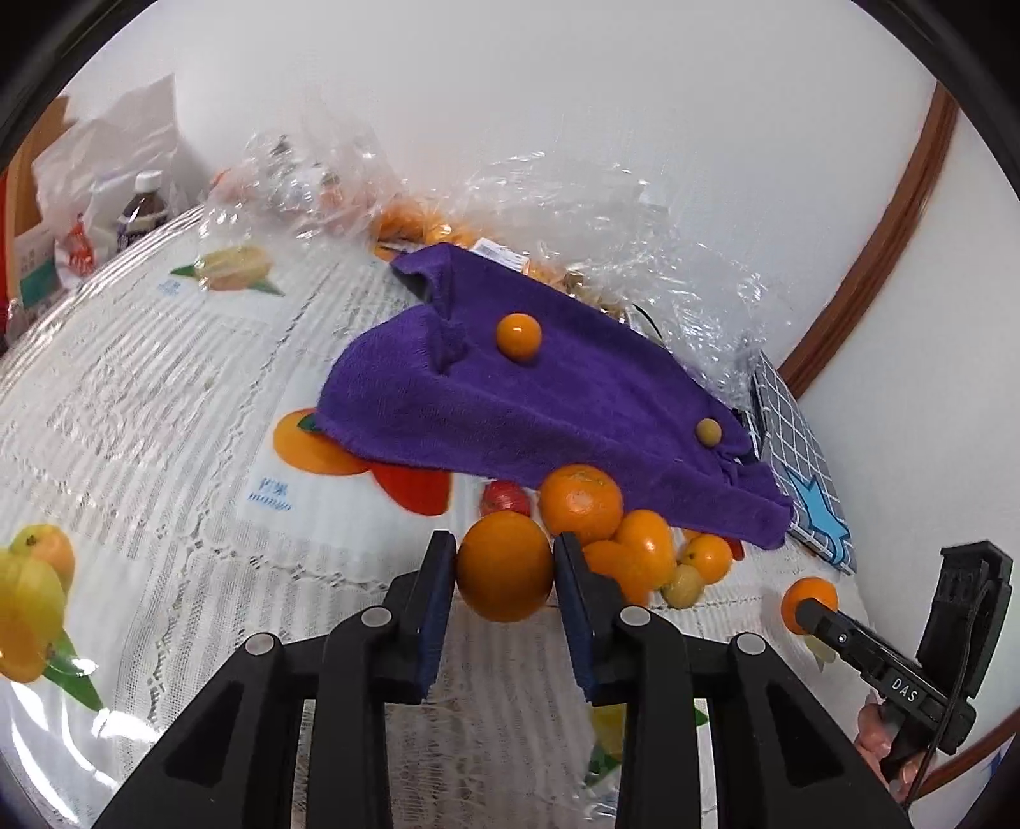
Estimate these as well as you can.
Picture this frame reflected across its horizontal center line. On which side of the small tan fruit @ (709,432), left or right, does the small orange fruit @ (519,338) land?
=> Left
If you stuck a marker halfway between the small tan fruit @ (709,432) and the small orange fruit @ (519,338), which side of the marker would the small tan fruit @ (709,432) be on, right or left?
=> Right
